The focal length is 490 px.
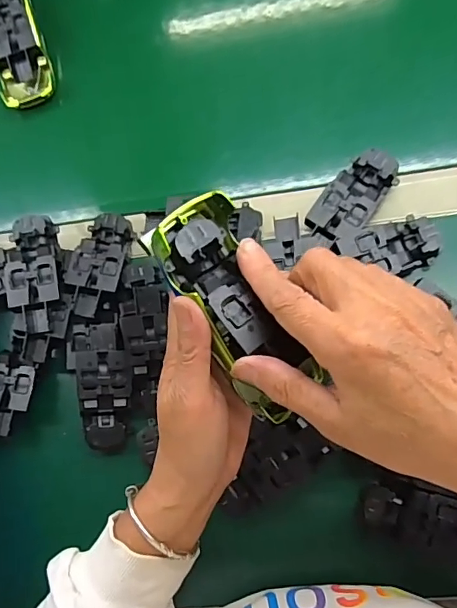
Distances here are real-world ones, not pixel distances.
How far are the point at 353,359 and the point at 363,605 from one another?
20.5cm

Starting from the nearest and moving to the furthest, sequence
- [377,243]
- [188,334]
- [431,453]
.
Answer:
[431,453]
[188,334]
[377,243]

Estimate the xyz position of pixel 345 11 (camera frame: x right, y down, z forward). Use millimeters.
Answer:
(104, -259, 508)

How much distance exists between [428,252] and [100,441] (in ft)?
0.995

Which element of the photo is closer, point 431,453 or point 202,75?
point 431,453

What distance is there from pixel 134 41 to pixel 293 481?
1.480 ft

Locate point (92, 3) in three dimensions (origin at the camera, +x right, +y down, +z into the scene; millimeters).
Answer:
(-139, -289, 535)

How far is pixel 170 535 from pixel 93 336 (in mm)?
178

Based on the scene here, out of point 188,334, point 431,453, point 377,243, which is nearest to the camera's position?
point 431,453

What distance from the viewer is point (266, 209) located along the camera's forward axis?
430mm

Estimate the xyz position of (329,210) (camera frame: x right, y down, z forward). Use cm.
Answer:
(8.1, -6.9, 42.0)

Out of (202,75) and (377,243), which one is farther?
(202,75)

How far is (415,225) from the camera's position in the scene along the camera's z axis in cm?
41.3

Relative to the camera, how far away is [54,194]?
1.576ft

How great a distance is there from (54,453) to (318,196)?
314 millimetres

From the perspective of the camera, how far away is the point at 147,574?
0.938ft

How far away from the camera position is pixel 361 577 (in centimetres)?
34.2

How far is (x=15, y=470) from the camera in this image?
39.9 centimetres

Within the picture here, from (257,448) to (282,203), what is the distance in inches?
8.05

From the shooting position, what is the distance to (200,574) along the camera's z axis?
13.48 inches

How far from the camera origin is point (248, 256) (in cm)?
27.0

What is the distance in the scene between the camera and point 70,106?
51.6 cm

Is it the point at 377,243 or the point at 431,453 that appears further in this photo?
the point at 377,243
